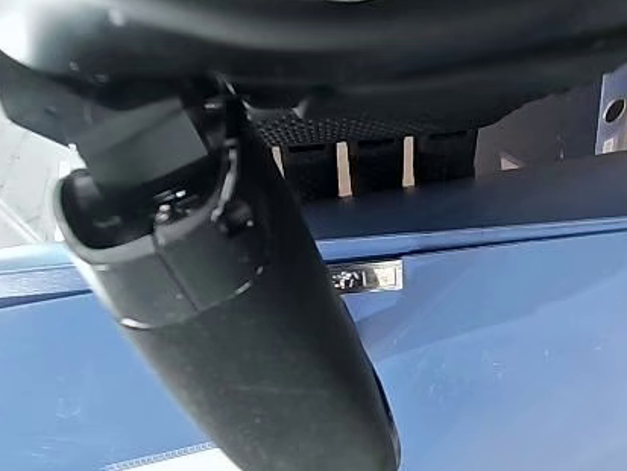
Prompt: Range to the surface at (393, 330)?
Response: ~0.116 metres

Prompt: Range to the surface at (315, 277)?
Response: ~0.068 metres

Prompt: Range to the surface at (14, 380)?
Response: ~0.112 metres

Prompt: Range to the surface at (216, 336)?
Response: ~0.062 metres

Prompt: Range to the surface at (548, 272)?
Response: ~0.109 metres

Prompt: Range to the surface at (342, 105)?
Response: ~0.062 metres

